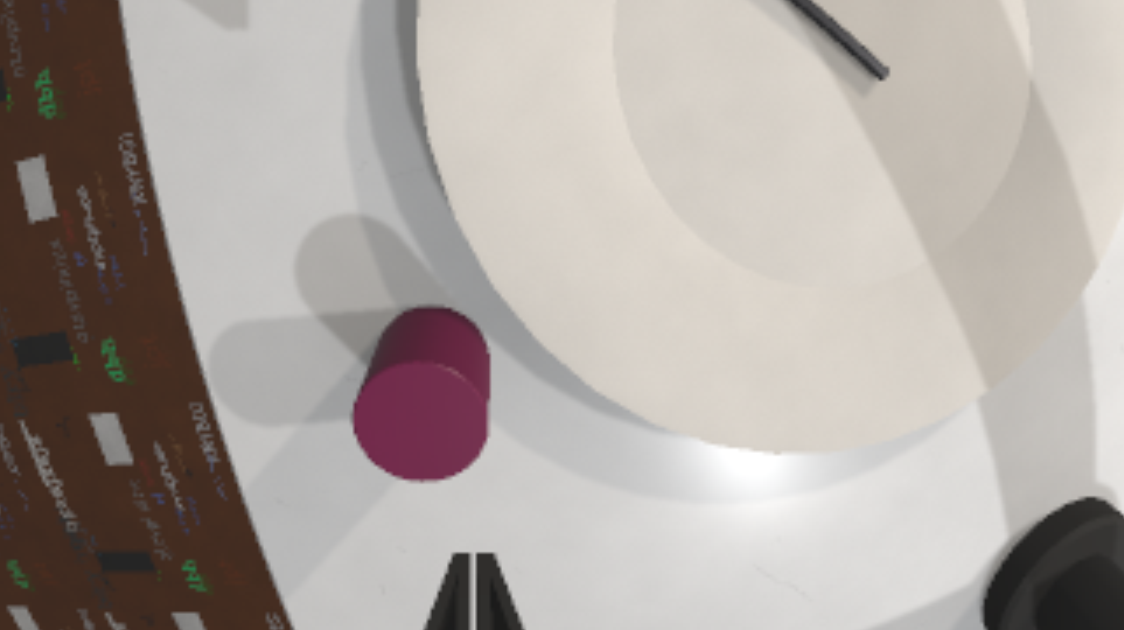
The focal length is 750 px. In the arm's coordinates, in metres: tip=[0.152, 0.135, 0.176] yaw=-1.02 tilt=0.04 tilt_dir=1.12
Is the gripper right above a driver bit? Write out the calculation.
Driver bit: pixel (824, 22)
Going straight down, the gripper lands at: (484, 306)
Offset right in the image ≈ 0.102 m
Offset up in the image ≈ 0.095 m
Image right, in the arm's axes = (cos(yaw), sin(yaw)) = (cos(-1.02), sin(-1.02)) = (0.523, -0.852)
Image up, in the arm's axes = (-sin(yaw), cos(yaw)) = (0.852, 0.523)
Move = offset right × image right + offset up × image up = 0.102 × (0.523, -0.852) + 0.095 × (0.852, 0.523) = (0.134, -0.037) m
Target = tip + move = (0.152, 0.135) + (0.134, -0.037) = (0.286, 0.098) m
Length of the move = √(0.134² + (-0.037)²) = 0.139 m
Lined up (within 0.02 m)? 0.139 ≥ 0.02, so no
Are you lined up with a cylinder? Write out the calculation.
Cylinder: pixel (425, 397)
Going straight down, the gripper lands at: (484, 306)
Offset right in the image ≈ -0.015 m
Offset up in the image ≈ -0.009 m
Image right, in the arm's axes = (cos(yaw), sin(yaw)) = (cos(-1.02), sin(-1.02)) = (0.523, -0.852)
Image up, in the arm's axes = (-sin(yaw), cos(yaw)) = (0.852, 0.523)
Move = offset right × image right + offset up × image up = -0.015 × (0.523, -0.852) + (-0.009) × (0.852, 0.523) = (-0.016, 0.008) m
Target = tip + move = (0.152, 0.135) + (-0.016, 0.008) = (0.136, 0.143) m
Length of the move = √((-0.016)² + 0.008²) = 0.018 m
Lined up (within 0.02 m)? 0.018 < 0.02, so yes
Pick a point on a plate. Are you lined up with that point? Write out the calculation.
Plate: pixel (730, 113)
Going straight down, the gripper lands at: (484, 306)
Offset right in the image ≈ 0.073 m
Offset up in the image ≈ 0.064 m
Image right, in the arm's axes = (cos(yaw), sin(yaw)) = (cos(-1.02), sin(-1.02)) = (0.523, -0.852)
Image up, in the arm's axes = (-sin(yaw), cos(yaw)) = (0.852, 0.523)
Move = offset right × image right + offset up × image up = 0.073 × (0.523, -0.852) + 0.064 × (0.852, 0.523) = (0.093, -0.029) m
Target = tip + move = (0.152, 0.135) + (0.093, -0.029) = (0.245, 0.106) m
Length of the move = √(0.093² + (-0.029)²) = 0.097 m
Lined up (within 0.02 m)? 0.097 ≥ 0.02, so no
